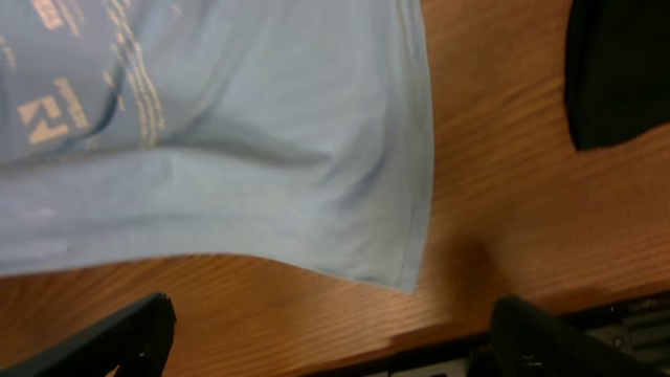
Input: State the distance between the gripper fingertips and the black garment located at 618,56. (in cm) Format: JSON
Output: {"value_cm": 27.1}
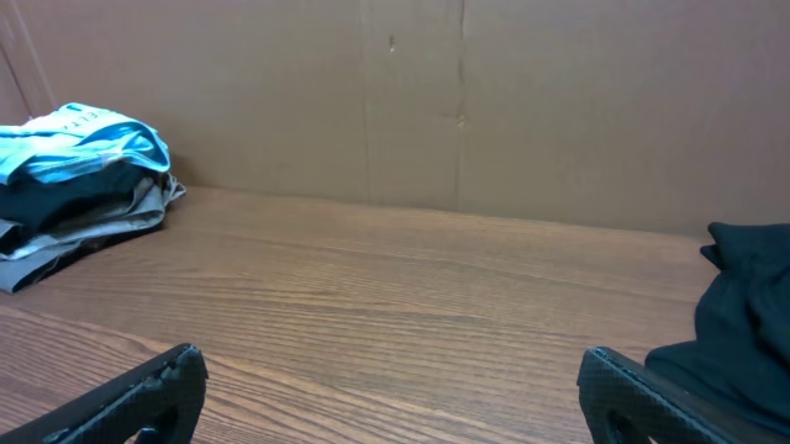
Input: State the distance between the gripper fingertips and the black garment located at 731,365. (in cm) Format: JSON
Output: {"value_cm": 36.8}
